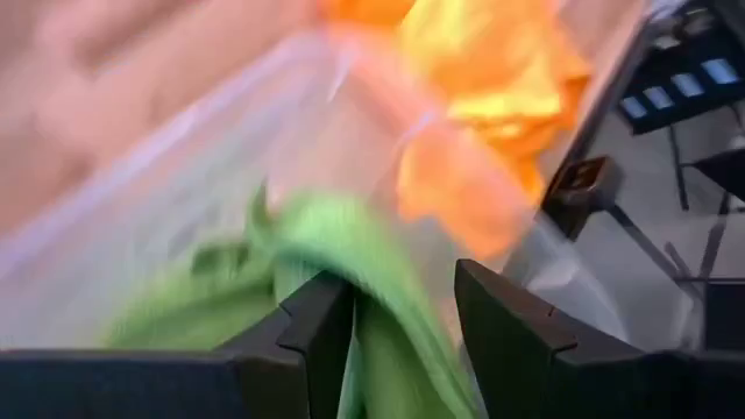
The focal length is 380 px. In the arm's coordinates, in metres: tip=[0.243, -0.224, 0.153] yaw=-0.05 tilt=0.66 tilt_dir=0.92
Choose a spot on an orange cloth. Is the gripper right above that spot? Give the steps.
Orange cloth: at (484, 47)
Where the gripper would land: (293, 282)
Error right in the picture ≈ 0.135 m
Error up in the picture ≈ 0.184 m
Picture right, in the arm's axes = (cos(yaw), sin(yaw)) = (cos(-0.05), sin(-0.05)) = (0.999, -0.050)
Picture up, in the arm's axes = (-sin(yaw), cos(yaw)) = (0.050, 0.999)
Move = error right × picture right + error up × picture up = 0.135 × (0.999, -0.050) + 0.184 × (0.050, 0.999) = (0.144, 0.177) m
Target = tip + move = (0.243, -0.224) + (0.144, 0.177) = (0.387, -0.047) m
Length of the move = √(0.144² + 0.177²) = 0.228 m
Lined up (within 0.02 m)? 0.228 ≥ 0.02, so no
